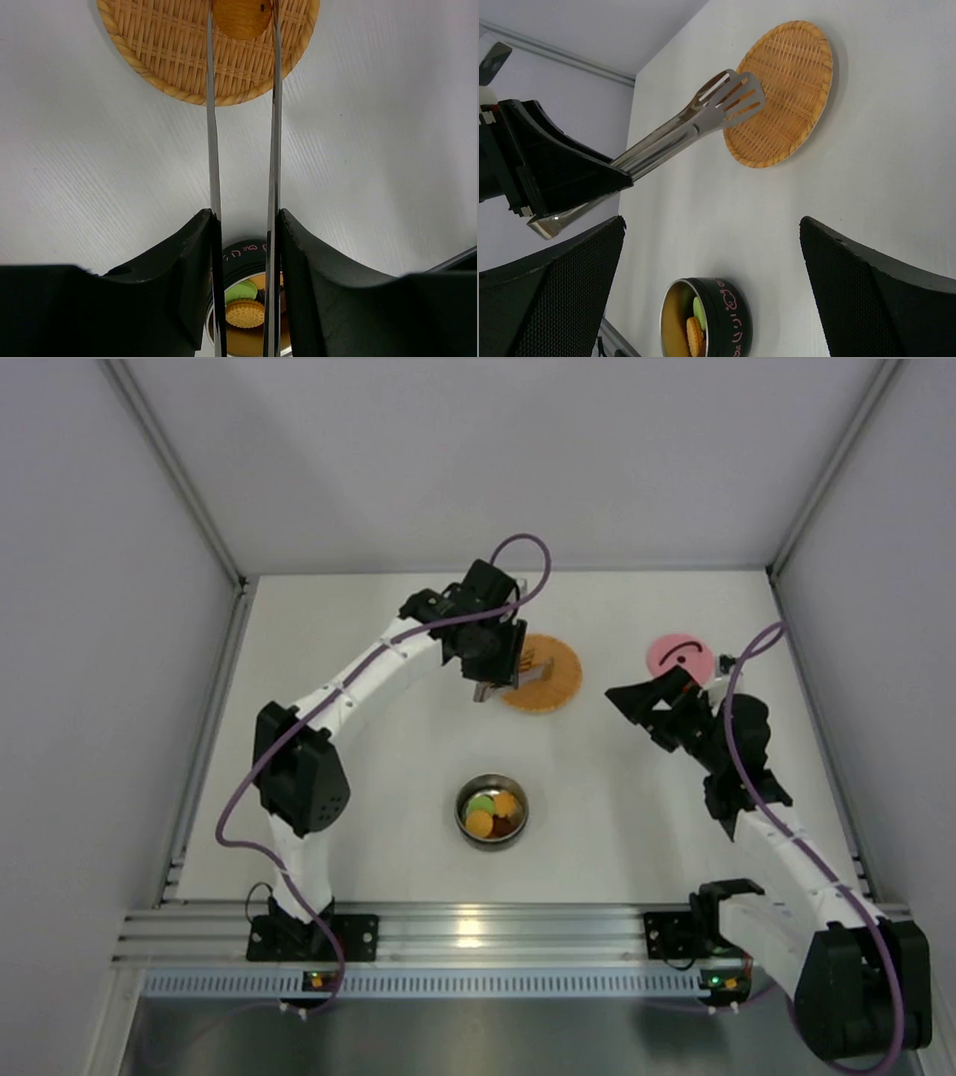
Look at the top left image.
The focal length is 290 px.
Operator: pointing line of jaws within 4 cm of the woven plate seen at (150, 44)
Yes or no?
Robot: no
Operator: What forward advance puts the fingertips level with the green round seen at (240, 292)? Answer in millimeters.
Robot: 29 mm
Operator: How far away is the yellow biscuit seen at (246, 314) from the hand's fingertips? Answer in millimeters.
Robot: 219 mm
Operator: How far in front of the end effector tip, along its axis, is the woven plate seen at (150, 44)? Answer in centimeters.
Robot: 15.1 cm
